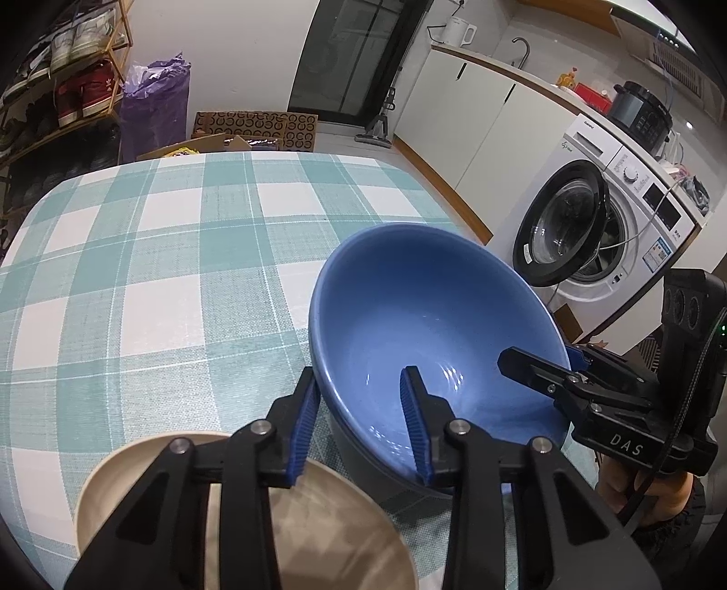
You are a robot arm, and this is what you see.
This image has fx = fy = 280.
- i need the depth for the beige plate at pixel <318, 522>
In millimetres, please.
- Close to 123 millimetres.
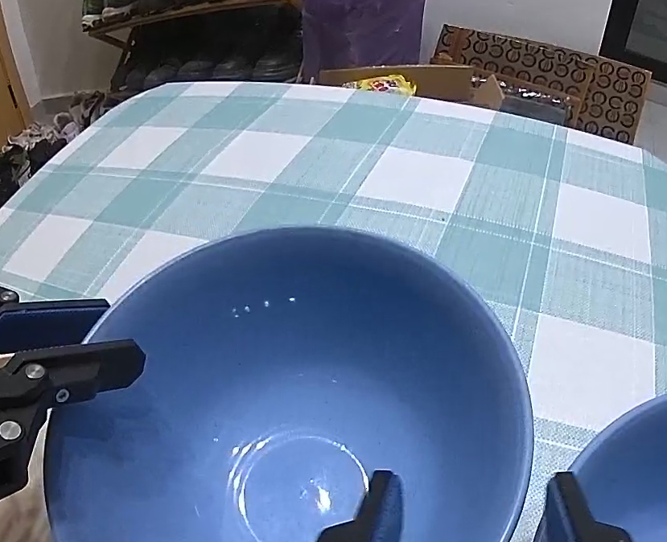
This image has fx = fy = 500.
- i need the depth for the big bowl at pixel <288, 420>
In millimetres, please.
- Close to 221 millimetres.
